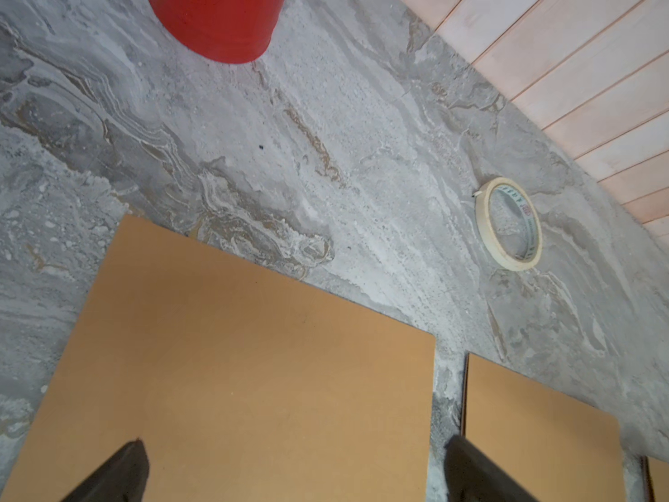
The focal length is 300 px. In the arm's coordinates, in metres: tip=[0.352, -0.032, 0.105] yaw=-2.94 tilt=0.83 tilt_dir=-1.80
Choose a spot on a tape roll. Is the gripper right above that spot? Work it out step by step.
Tape roll: pixel (514, 263)
Where the gripper would land: (230, 413)
Gap right in the image ≈ 0.270 m
Gap up in the image ≈ 0.114 m
Image right, in the arm's axes = (cos(yaw), sin(yaw)) = (cos(-2.94), sin(-2.94)) = (-0.980, -0.200)
Image up, in the arm's axes = (-sin(yaw), cos(yaw)) = (0.200, -0.980)
Move = gap right · image right + gap up · image up = 0.270 · (-0.980, -0.200) + 0.114 · (0.200, -0.980) = (-0.242, -0.166) m
New position = tip + move = (0.352, -0.032) + (-0.242, -0.166) = (0.110, -0.198) m
Length of the move = √((-0.242)² + (-0.166)²) = 0.293 m
Lined up (within 0.02 m)? 0.293 ≥ 0.02, so no
